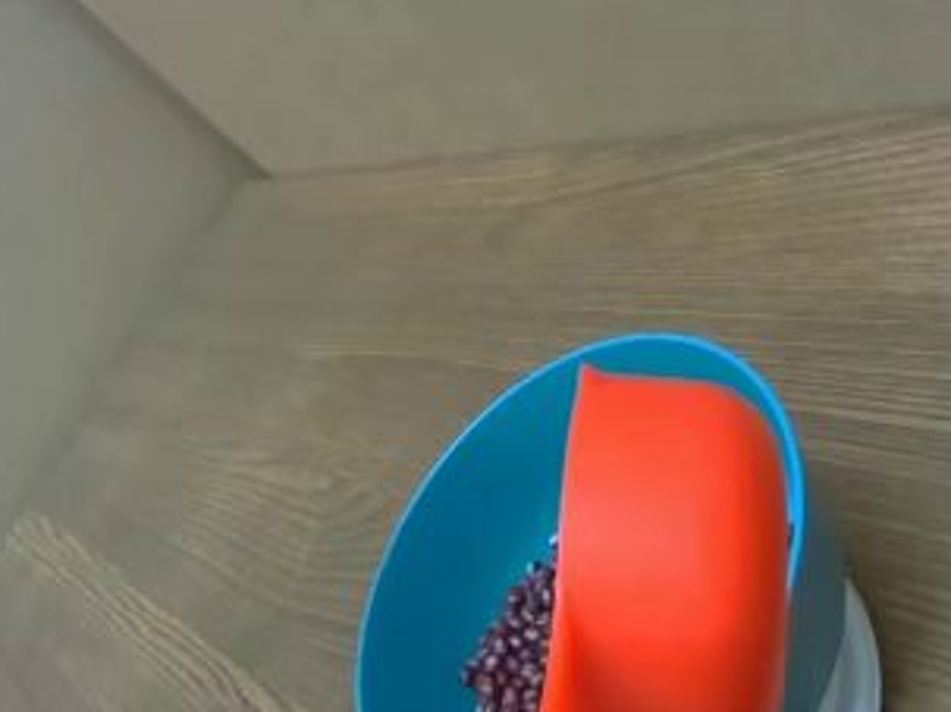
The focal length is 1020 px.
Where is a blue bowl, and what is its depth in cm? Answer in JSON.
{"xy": [475, 528], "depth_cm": 37.8}
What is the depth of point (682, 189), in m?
0.545
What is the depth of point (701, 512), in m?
0.128
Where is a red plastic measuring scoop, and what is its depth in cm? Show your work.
Pixel: (670, 534)
Edge pixels: (556, 604), (783, 630)
Size in pixels = sqrt((783 - 556)^2 + (630 - 604)^2) = 228 px
Actual size: about 3.0 cm
Distance from the camera = focal length * actual size / size in pixels = 1020 * 3.0 / 228 = 13.4 cm
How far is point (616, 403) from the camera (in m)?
0.139
